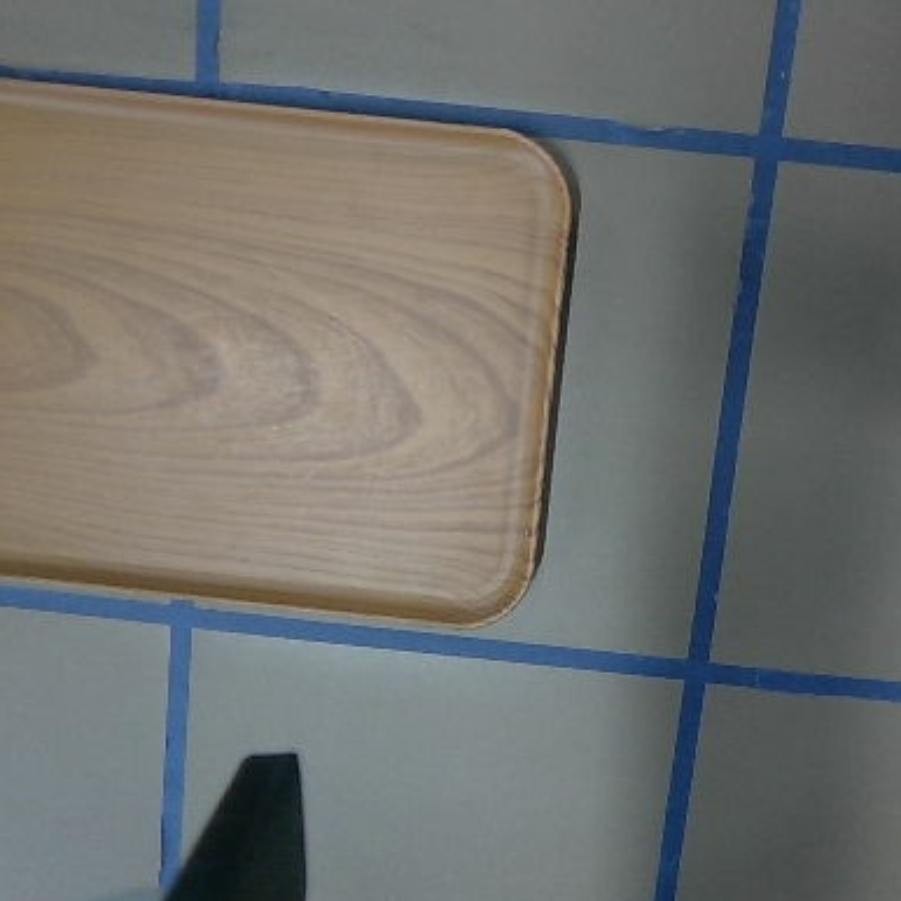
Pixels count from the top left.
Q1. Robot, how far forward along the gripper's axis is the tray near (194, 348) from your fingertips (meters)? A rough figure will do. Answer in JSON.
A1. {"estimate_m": 0.33}

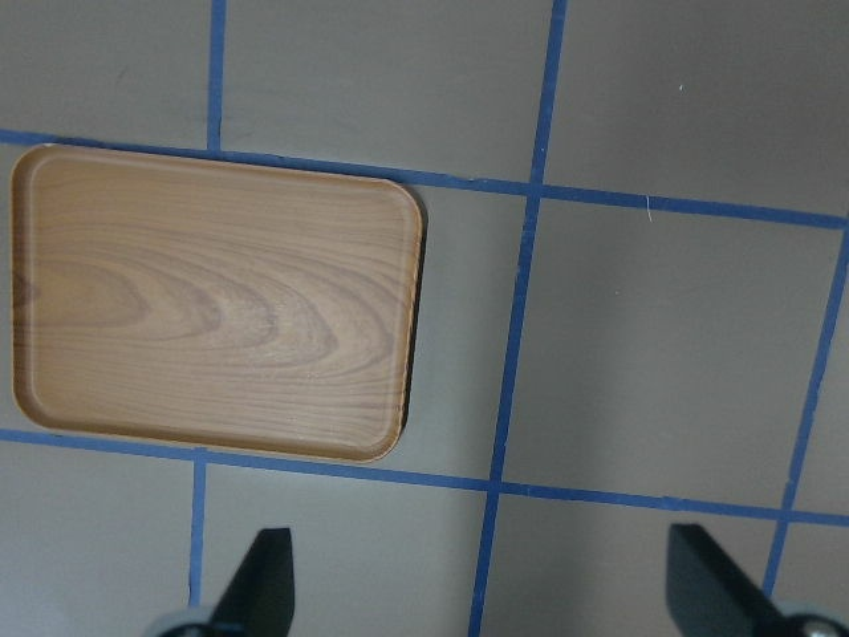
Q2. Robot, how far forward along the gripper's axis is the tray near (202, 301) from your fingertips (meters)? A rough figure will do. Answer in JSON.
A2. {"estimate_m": 0.33}

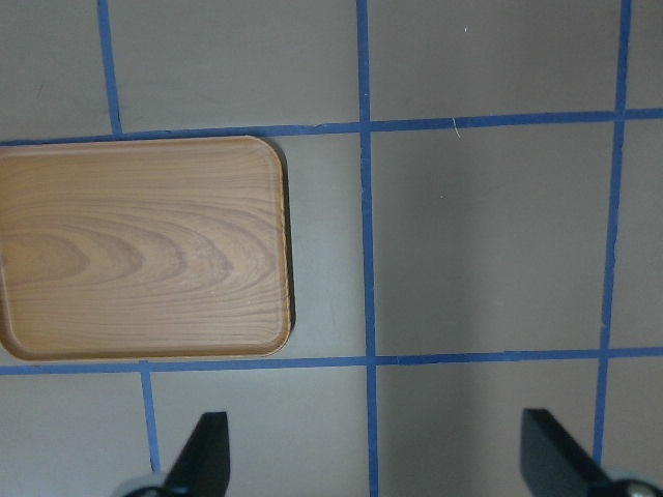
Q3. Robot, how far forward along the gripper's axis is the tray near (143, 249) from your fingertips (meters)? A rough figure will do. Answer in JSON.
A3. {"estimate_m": 0.33}

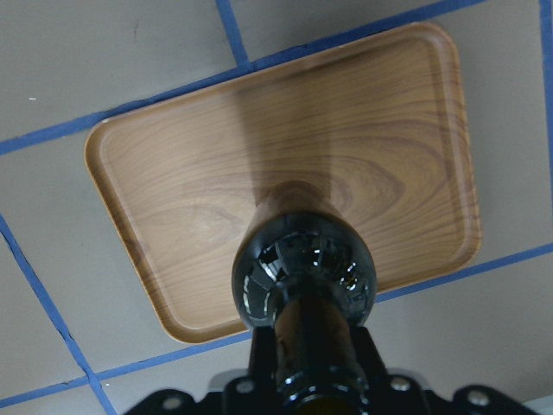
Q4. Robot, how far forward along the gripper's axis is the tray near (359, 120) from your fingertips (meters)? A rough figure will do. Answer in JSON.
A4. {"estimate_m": 0.19}

